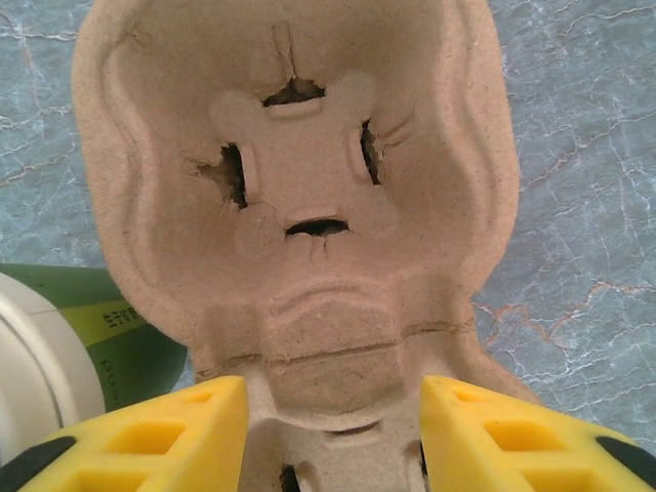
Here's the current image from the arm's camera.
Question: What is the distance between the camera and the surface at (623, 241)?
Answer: The distance between the lens and the surface at (623, 241) is 19.2cm.

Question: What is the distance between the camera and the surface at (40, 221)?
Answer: The distance between the lens and the surface at (40, 221) is 19.0cm.

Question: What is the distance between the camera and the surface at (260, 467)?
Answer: The distance between the lens and the surface at (260, 467) is 12.1cm.

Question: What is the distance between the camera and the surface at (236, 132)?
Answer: The distance between the lens and the surface at (236, 132) is 13.4cm.

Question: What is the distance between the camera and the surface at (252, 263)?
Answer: The distance between the lens and the surface at (252, 263) is 12.0cm.

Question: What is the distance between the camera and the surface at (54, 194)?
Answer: The distance between the lens and the surface at (54, 194) is 19.0cm.

